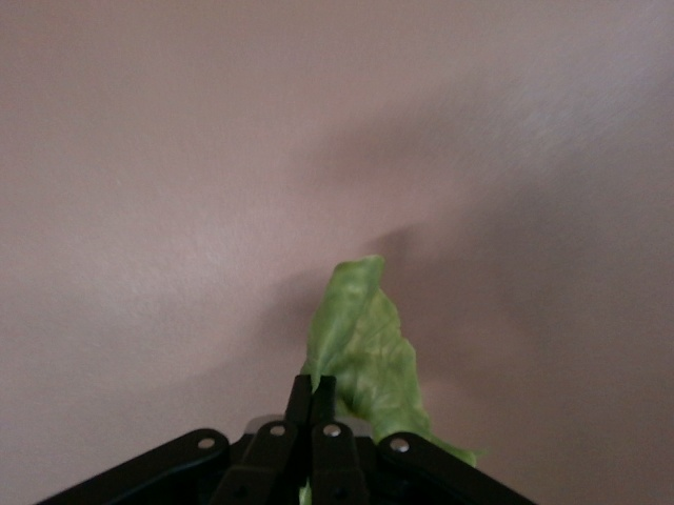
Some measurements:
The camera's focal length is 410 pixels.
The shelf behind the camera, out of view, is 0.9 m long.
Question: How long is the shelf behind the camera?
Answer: The shelf behind the camera is 0.9 m long.

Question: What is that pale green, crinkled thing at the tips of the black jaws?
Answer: A piece of lettuce

Question: Tell me if the point at x=653, y=336 is beyond 10 centimeters from the camera. True or false?
Answer: true

Question: From this vantage point, how far off is the point at x=306, y=186? Round it.
Answer: 24 centimeters

Question: Work out which of the point at x=314, y=473 and the lettuce near x=364, y=346 is closer to the camera.
Answer: the point at x=314, y=473

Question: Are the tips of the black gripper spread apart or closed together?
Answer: The tips are closed together.

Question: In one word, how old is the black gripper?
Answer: Unknown

